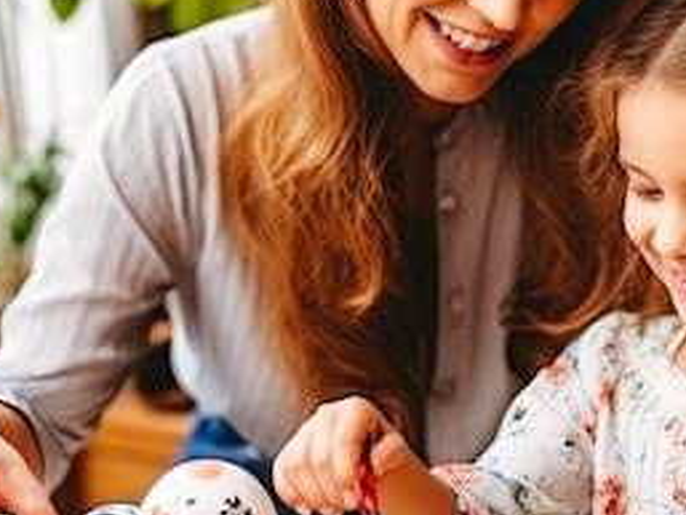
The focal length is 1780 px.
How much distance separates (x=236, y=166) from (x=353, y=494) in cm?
63

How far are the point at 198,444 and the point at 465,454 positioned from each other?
0.29 m

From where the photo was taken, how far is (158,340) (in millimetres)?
3018

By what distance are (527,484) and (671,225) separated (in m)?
0.28

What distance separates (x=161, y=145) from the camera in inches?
70.1

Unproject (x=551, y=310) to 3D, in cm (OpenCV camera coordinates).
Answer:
(21, 5, 177)

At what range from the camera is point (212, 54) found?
1.83 meters

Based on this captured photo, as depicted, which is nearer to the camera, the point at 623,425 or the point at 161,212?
the point at 623,425

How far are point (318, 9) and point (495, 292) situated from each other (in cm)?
38

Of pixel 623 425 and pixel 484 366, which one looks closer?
pixel 623 425

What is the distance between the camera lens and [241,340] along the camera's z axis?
73.5 inches

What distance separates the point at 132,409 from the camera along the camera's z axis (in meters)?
2.96

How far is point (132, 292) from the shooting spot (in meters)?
1.78

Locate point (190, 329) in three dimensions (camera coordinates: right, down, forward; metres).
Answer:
(-0.16, 0.08, 1.90)

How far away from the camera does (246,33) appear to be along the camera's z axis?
1.85m

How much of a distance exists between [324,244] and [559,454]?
0.33 metres

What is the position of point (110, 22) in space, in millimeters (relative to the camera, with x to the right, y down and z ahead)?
(-420, -425, 3216)

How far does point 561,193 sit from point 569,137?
57 millimetres

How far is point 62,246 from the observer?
1761 millimetres

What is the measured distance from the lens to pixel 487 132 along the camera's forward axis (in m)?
1.83
